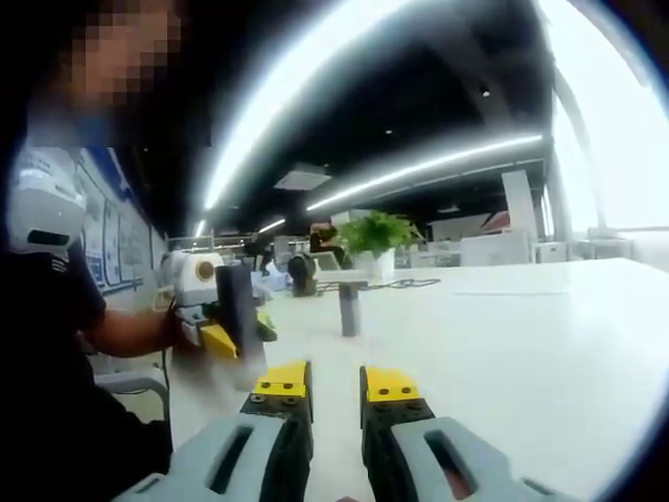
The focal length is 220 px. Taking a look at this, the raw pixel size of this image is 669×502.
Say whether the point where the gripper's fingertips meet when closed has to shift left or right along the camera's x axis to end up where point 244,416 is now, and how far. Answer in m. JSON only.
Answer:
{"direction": "left", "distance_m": 0.042}

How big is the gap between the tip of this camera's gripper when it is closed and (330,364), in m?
0.131

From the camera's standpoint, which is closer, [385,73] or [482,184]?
[385,73]

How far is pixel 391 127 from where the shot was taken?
275.8 cm

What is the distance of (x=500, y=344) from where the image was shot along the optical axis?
0.669 feet

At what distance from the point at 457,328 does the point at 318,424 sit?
245mm

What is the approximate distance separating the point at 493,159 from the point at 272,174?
440.3cm

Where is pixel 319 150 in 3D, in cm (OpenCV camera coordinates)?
(-40.5, -172.3, 326.3)

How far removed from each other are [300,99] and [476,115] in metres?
2.417

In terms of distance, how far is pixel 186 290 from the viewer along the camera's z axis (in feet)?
0.727

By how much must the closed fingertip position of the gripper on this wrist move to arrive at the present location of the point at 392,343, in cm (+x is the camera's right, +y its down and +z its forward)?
(5.3, 6.1, 14.9)

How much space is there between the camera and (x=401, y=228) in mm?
986

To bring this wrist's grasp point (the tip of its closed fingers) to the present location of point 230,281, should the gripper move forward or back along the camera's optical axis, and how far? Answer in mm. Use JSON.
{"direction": "forward", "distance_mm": 45}

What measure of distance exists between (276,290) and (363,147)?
10.407ft

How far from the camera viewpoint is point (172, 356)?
22.6 cm

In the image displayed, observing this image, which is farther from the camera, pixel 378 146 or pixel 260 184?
pixel 260 184

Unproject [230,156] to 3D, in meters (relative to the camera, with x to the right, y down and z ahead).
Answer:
(-1.775, -1.565, 2.858)

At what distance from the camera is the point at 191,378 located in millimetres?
180

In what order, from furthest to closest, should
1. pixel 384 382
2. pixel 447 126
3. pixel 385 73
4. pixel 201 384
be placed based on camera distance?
pixel 447 126, pixel 385 73, pixel 201 384, pixel 384 382

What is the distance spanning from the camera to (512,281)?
504 millimetres

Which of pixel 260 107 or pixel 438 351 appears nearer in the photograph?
pixel 438 351

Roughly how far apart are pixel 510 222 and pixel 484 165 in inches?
62.02

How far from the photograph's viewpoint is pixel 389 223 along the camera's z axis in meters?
0.966

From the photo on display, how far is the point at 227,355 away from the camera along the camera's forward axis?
0.493ft

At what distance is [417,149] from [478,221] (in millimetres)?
2639

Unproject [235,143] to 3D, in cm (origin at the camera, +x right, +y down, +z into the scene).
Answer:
(-156.3, -162.5, 260.0)

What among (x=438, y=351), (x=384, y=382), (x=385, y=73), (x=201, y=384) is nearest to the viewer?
(x=384, y=382)
